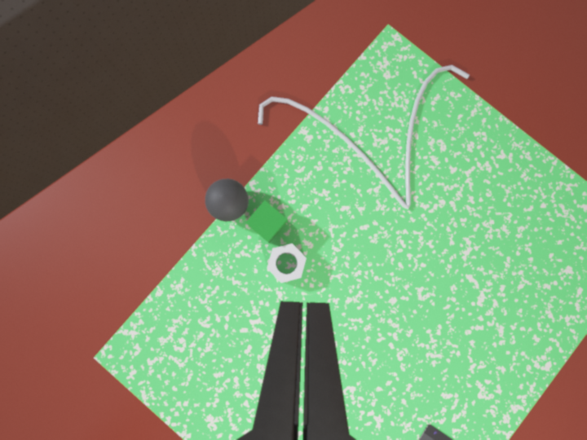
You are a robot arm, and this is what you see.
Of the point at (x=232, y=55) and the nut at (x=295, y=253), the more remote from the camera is the point at (x=232, y=55).
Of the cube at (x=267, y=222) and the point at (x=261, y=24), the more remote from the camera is the point at (x=261, y=24).
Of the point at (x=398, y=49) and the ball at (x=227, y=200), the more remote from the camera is the point at (x=398, y=49).
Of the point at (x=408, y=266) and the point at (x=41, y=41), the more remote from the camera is the point at (x=41, y=41).
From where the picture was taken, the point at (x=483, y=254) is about 39.0 cm away.
